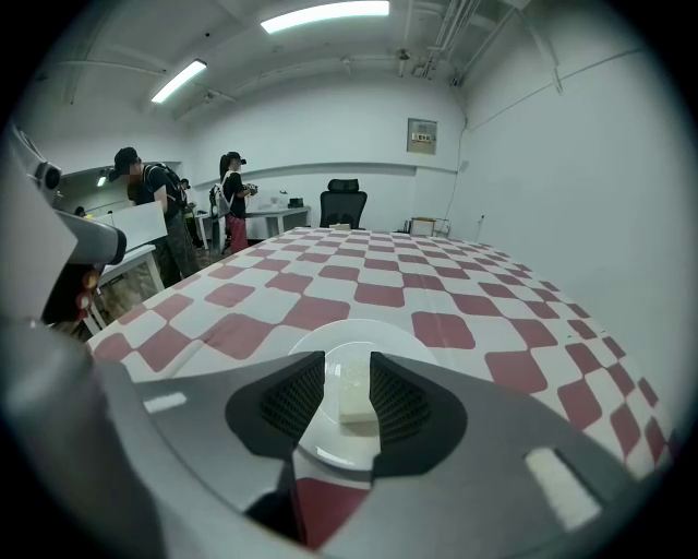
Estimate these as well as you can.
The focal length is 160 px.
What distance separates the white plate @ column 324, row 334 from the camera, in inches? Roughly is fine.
7in.
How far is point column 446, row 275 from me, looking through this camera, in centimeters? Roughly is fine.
35cm.
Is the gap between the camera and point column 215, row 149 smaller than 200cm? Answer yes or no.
No.
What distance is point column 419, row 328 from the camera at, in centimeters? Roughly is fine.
21cm.
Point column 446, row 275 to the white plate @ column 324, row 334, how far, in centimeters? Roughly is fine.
32cm.
